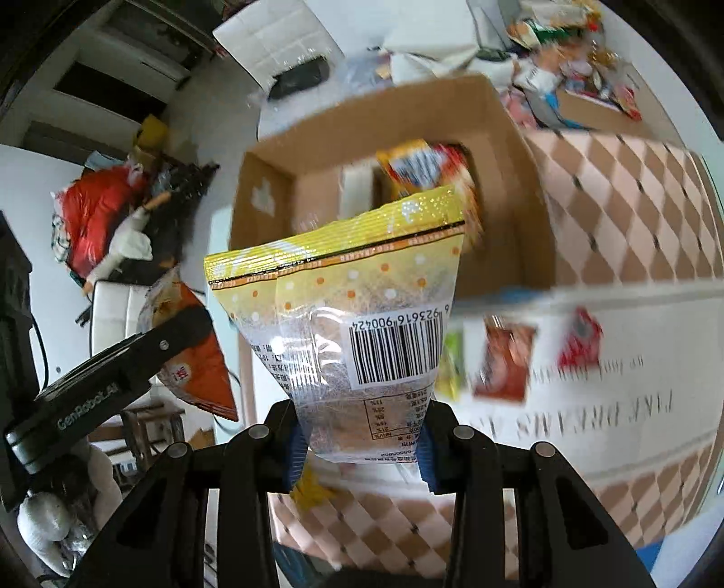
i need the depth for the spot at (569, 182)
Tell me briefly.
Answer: The spot at (569, 182) sits about 26.7 cm away.
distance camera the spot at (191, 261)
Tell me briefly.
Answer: I'd say 163.1 cm.
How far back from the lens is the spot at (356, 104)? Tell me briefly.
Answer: Around 26.3 cm.
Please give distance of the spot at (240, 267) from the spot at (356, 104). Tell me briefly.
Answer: They're about 29.5 cm apart.
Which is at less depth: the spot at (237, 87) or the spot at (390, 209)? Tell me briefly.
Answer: The spot at (390, 209) is closer.
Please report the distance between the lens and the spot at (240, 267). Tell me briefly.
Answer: Depth: 7.4 cm.
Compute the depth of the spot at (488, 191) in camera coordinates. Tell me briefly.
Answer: It's roughly 30.7 cm from the lens.
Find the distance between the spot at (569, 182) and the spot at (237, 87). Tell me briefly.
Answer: ~261.4 cm
